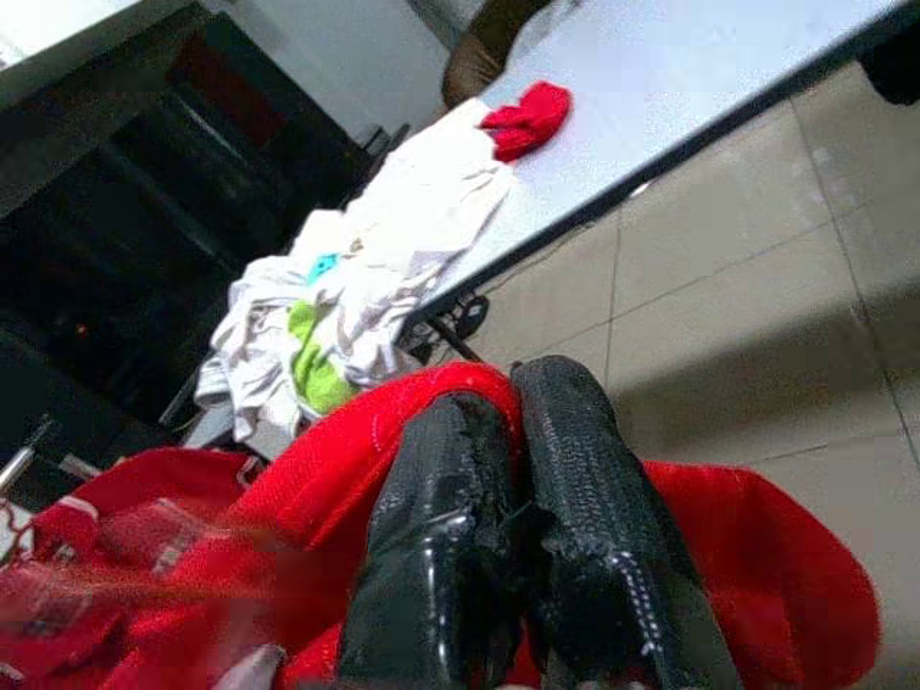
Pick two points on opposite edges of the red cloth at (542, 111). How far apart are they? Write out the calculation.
Real span ≈ 9.6 cm
Opposite edges: (497, 141), (570, 93)
Span in pixels = √((570 − 497)² + (141 − 93)²) = 87 px
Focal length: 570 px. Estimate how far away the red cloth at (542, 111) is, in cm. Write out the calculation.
Distance from the camera = focal length × real span / span in pixels = 570 × 9.6 / 87 = 62.9 cm
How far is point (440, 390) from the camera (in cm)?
8.5
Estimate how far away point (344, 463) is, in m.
0.092
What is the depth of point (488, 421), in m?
0.073
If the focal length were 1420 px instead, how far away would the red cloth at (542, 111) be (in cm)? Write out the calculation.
Distance from the camera = focal length × real span / span in pixels = 1420 × 9.6 / 87 = 156.7 cm
